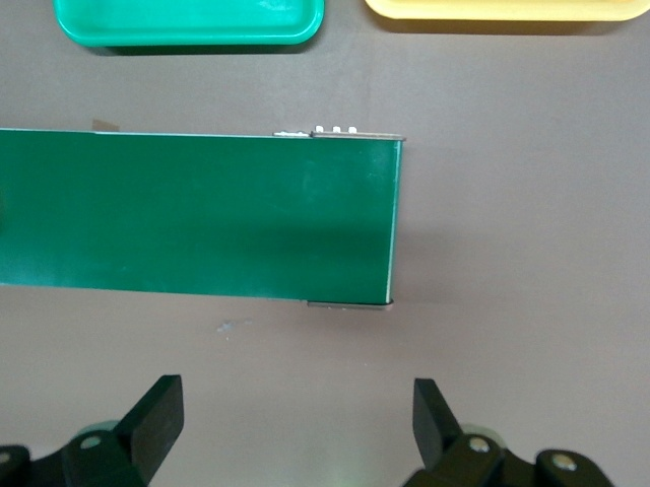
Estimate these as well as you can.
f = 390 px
Does the green tray at pixel (x=93, y=22) lie on the left-hand or right-hand side of the gripper? Left.
Along the gripper's forward direction, how far do the fingertips have left to the green tray at pixel (x=93, y=22)? 25.5 centimeters.
As the gripper's camera sees it, which way, up or down, to aim at the green tray at pixel (x=93, y=22)? Up.
